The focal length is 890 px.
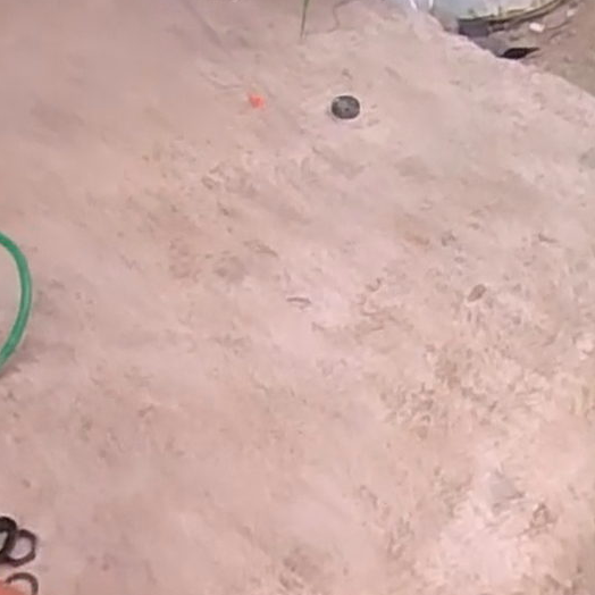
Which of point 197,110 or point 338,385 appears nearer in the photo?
point 338,385

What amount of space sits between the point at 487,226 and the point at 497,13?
0.53 metres

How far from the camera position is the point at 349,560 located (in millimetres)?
675

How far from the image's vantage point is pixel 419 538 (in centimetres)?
68.9

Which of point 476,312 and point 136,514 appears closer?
point 136,514

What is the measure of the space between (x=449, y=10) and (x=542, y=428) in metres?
0.75

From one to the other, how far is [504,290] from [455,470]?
0.643ft

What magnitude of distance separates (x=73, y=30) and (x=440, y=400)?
0.78 meters

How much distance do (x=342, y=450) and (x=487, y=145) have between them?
1.303ft

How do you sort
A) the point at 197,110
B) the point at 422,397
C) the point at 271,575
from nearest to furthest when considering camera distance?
1. the point at 271,575
2. the point at 422,397
3. the point at 197,110

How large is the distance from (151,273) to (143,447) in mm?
186

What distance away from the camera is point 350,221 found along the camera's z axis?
881 mm

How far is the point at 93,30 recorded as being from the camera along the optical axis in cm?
119.1

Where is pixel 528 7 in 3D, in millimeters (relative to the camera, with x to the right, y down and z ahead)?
(343, -429, 1266)

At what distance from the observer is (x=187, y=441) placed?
72.8 cm

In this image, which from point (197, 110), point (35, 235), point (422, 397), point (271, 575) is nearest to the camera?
point (271, 575)

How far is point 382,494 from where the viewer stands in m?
0.71

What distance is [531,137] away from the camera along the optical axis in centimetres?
96.4

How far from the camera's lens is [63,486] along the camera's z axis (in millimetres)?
698

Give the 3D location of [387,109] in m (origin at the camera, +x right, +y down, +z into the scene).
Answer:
(0.103, -0.215, 0.998)

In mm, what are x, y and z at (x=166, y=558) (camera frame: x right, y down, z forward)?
(-92, 183, 671)

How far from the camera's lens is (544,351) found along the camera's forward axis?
787 mm
